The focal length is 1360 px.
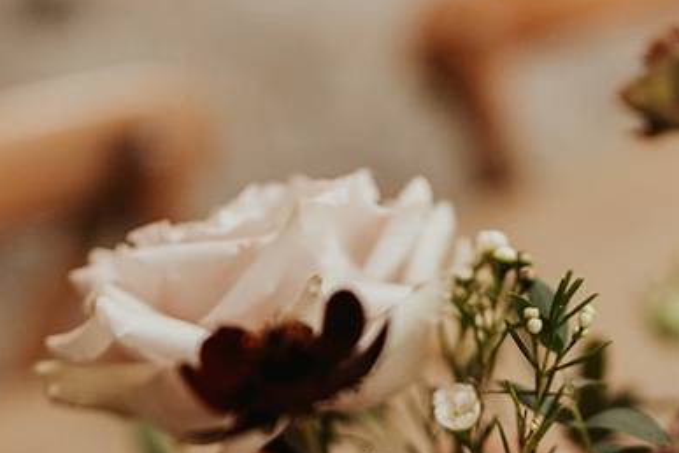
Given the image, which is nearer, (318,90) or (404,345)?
(404,345)

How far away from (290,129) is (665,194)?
4.03 feet

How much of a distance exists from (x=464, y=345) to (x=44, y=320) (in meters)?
1.07

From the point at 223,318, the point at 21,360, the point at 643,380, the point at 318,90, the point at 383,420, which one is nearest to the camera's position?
the point at 223,318

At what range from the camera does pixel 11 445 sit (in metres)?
1.17

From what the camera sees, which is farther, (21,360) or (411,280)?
(21,360)

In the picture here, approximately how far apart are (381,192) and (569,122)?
226cm

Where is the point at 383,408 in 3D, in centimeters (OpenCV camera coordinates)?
(2, 7, 55)

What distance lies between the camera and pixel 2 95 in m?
2.31

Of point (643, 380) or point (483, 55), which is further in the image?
point (483, 55)

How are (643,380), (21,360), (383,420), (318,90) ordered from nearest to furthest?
(383,420)
(643,380)
(21,360)
(318,90)

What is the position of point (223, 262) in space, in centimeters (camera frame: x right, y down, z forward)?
(-4, 1, 45)

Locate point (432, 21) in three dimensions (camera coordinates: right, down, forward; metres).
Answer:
(0.12, -0.25, 1.72)

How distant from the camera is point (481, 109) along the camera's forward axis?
1.66 m

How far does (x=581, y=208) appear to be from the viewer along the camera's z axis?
1.39 metres

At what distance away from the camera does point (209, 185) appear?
8.15 feet

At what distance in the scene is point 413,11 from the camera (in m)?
2.57

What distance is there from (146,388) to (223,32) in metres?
2.06

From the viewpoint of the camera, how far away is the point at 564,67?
2.70 meters

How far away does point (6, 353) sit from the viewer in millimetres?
2358

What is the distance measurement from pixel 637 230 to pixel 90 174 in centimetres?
63

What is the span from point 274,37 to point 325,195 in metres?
2.06

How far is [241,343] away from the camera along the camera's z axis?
391 mm
